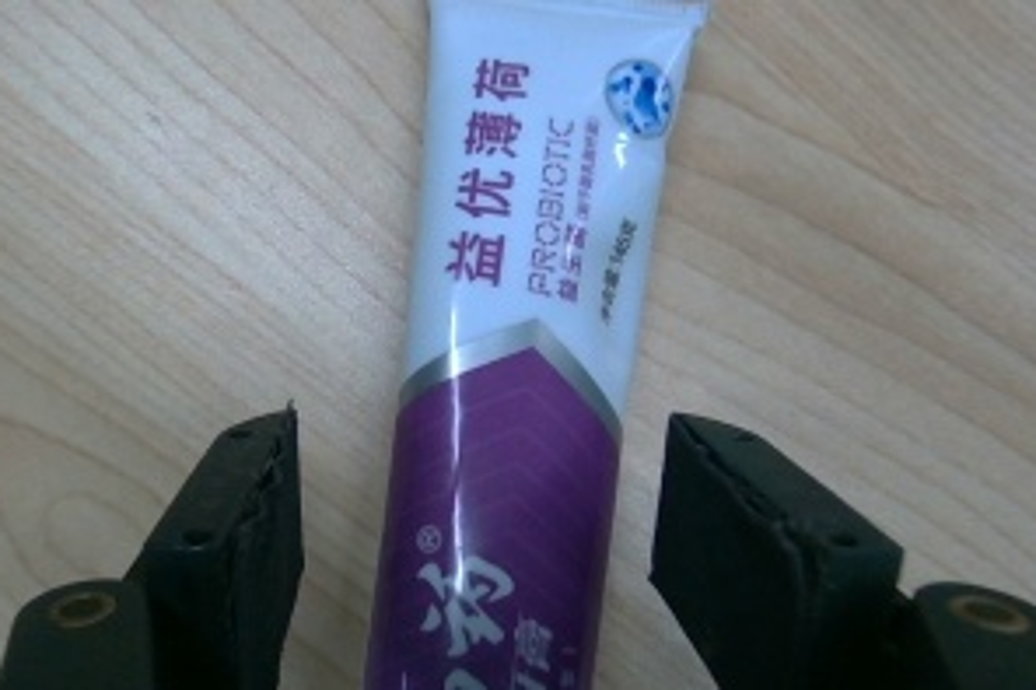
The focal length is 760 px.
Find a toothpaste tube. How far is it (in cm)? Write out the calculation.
Pixel: (558, 75)
Opposite edges: (400, 408), (616, 431)
Size in the image = sqrt((616 - 400)^2 + (431 - 408)^2) = 217 px
Real size: about 3.2 cm
Distance from the camera = focal length * real size / size in the image = 760 * 3.2 / 217 = 11.2 cm
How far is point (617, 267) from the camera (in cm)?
11.7
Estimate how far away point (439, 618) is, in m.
0.101
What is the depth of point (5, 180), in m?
0.128
